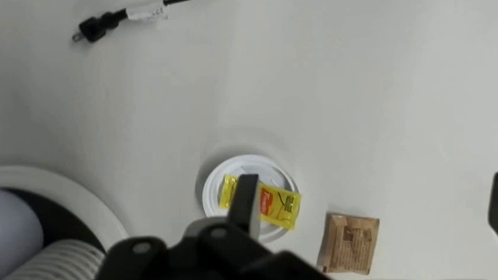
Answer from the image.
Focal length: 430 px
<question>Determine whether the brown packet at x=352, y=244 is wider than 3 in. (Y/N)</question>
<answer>N</answer>
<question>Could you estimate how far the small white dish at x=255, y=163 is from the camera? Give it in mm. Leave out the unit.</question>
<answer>397</answer>
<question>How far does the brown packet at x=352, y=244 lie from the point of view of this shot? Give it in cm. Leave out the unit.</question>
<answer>41.4</answer>
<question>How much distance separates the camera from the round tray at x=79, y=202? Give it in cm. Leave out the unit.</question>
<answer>41.9</answer>
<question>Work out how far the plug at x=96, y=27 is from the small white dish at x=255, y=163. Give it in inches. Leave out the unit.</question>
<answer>7.2</answer>
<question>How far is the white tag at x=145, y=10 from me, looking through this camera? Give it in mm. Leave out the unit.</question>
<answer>376</answer>
